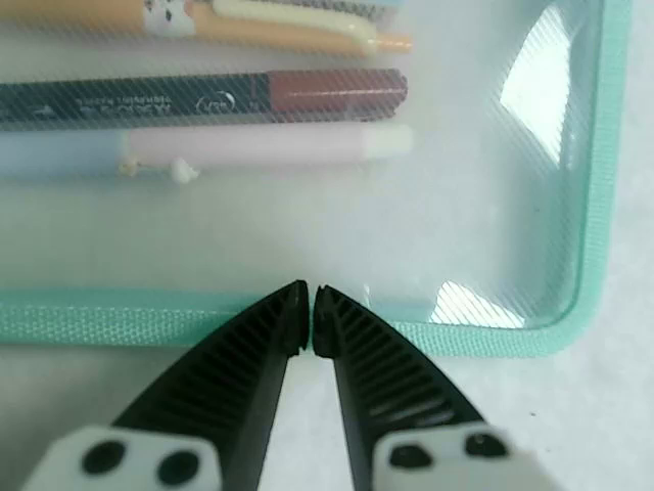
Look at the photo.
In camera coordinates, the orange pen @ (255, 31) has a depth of 15 centimeters.
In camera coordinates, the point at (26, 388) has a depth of 14 centimeters.
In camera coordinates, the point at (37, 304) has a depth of 14 centimeters.
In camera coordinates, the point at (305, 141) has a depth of 16 centimeters.
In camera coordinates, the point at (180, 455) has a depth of 7 centimeters.
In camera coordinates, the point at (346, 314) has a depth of 12 centimeters.
